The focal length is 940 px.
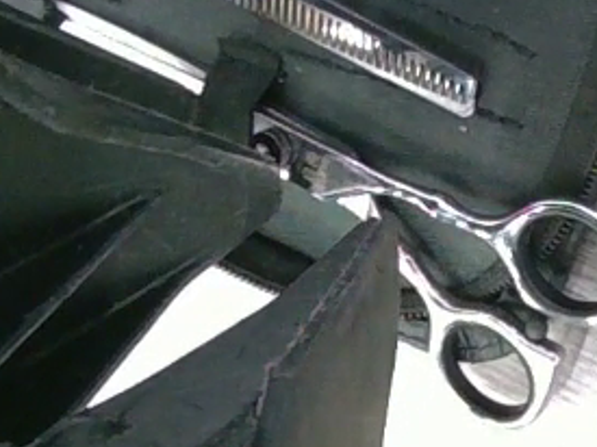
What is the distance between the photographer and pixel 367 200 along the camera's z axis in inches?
7.69

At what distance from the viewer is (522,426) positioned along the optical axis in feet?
0.621

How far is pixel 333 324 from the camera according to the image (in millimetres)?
124

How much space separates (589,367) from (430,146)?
0.180 ft

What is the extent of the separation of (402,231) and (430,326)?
0.82 inches

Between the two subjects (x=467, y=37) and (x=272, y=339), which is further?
(x=467, y=37)

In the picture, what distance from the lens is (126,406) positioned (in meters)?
0.098

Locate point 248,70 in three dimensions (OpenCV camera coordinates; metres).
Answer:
(-0.009, -0.032, 0.205)

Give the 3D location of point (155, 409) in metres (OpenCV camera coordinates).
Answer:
(-0.013, 0.018, 0.097)

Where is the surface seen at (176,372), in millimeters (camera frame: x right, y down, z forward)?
(-12, 16, 107)

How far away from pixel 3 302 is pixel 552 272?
0.096 metres

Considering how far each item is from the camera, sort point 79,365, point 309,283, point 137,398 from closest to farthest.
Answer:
point 137,398 → point 309,283 → point 79,365

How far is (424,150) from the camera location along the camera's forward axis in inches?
7.37

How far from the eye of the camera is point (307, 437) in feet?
0.314

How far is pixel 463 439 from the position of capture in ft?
0.684

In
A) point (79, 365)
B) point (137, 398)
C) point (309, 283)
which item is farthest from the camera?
point (79, 365)

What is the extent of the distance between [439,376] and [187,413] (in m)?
0.104

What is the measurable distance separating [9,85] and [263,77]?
3.29 inches

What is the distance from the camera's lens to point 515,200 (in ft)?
0.574

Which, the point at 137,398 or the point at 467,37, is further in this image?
the point at 467,37

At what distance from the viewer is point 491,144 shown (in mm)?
177

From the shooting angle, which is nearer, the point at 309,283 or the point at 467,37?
the point at 309,283

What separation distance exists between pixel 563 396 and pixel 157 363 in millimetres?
115
